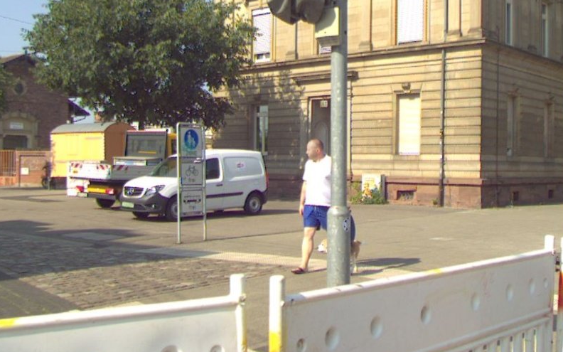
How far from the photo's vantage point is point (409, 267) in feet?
31.4

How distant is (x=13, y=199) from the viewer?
24032 mm

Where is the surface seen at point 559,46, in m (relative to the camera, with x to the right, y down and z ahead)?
(11.22, -5.04, 28.34)

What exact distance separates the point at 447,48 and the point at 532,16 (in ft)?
15.5

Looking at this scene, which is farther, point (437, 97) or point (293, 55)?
point (293, 55)

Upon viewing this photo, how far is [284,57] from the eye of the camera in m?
28.4

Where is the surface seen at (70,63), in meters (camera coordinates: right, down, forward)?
(-6.74, -3.45, 22.50)

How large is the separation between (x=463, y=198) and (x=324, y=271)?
15.6 meters

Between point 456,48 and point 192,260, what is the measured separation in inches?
641

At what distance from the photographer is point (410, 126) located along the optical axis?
82.8ft

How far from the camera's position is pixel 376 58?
84.5ft

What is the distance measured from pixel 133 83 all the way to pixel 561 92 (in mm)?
16673

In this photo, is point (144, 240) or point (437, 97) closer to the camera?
point (144, 240)

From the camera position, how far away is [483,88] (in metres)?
23.1

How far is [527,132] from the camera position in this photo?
84.4 ft

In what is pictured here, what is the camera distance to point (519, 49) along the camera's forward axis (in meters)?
24.9

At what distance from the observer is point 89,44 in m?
22.5

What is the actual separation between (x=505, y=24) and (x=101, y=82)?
46.0 feet

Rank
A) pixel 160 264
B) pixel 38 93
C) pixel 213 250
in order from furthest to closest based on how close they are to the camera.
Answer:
pixel 38 93 > pixel 213 250 > pixel 160 264

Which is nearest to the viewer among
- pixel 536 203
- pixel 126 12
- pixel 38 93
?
pixel 126 12

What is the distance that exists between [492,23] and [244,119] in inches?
440

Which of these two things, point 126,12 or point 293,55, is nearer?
point 126,12

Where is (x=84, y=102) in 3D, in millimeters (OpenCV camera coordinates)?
(-7318, -2616, 26185)
